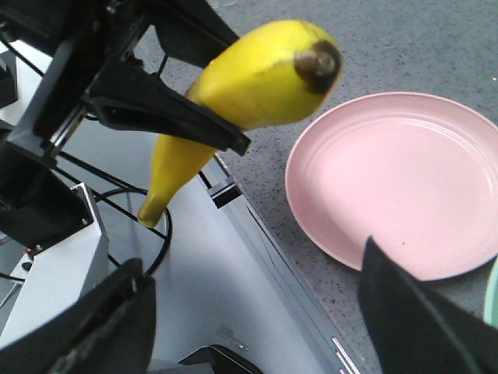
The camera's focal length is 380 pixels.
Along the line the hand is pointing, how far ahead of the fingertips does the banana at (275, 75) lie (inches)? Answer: Around 1.5 inches
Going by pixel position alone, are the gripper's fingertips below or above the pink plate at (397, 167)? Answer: Below
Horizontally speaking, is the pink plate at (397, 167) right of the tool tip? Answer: Yes
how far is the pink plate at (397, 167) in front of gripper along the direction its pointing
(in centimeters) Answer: Around 25.0 centimeters
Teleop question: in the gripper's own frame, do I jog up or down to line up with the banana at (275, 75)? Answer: Up
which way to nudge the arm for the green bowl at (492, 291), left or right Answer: Right
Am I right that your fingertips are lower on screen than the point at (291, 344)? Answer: No
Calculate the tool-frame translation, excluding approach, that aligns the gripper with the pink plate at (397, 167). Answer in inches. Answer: Right by 5.5 inches and down by 1.9 inches
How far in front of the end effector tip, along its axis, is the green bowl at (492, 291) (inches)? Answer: Around 2.9 inches
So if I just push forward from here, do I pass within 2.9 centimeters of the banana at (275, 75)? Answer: No
